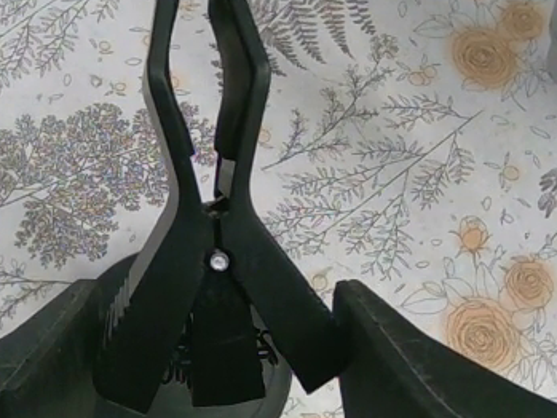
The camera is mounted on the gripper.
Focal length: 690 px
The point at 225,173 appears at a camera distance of 0.12 m.
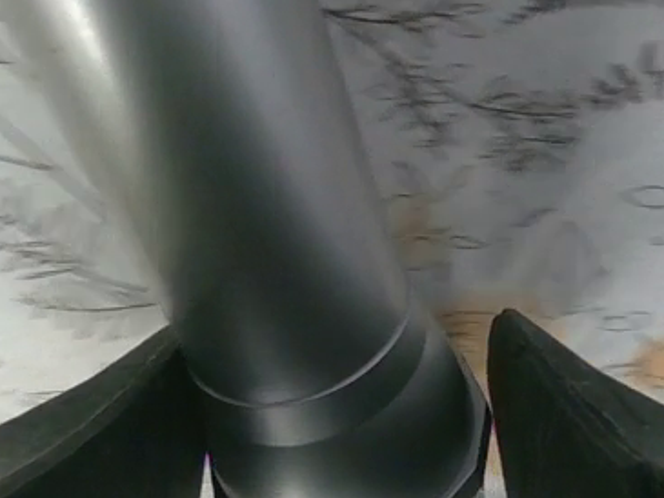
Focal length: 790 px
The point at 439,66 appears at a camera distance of 0.12 m.
